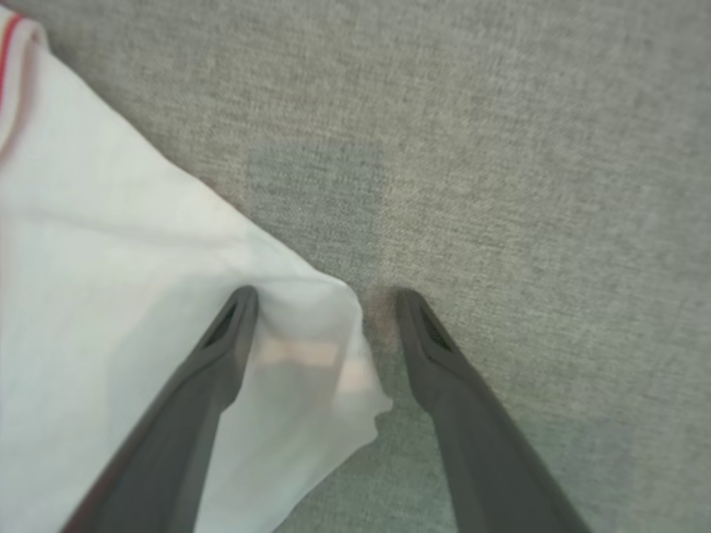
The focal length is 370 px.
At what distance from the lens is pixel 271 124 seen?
0.08 meters

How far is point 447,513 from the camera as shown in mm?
104

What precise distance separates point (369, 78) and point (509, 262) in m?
0.05

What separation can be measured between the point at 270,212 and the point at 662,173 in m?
0.09

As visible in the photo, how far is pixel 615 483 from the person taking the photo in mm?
107

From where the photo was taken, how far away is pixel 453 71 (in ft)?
0.26

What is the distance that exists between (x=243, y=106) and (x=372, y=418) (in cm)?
8.4

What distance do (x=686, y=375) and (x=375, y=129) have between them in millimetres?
103

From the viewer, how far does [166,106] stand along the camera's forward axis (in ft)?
0.26

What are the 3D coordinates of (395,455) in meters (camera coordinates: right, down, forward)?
(0.010, 0.050, 0.098)

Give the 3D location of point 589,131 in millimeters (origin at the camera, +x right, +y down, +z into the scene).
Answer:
(52, -30, 86)

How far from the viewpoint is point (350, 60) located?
0.261 feet

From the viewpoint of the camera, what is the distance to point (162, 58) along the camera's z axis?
0.08m

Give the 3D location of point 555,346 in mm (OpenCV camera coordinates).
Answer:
(49, 20, 95)

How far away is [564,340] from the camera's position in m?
0.10

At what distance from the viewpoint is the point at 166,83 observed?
0.257 ft

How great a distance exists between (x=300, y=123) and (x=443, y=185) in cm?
3.5

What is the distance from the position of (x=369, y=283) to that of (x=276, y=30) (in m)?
0.06
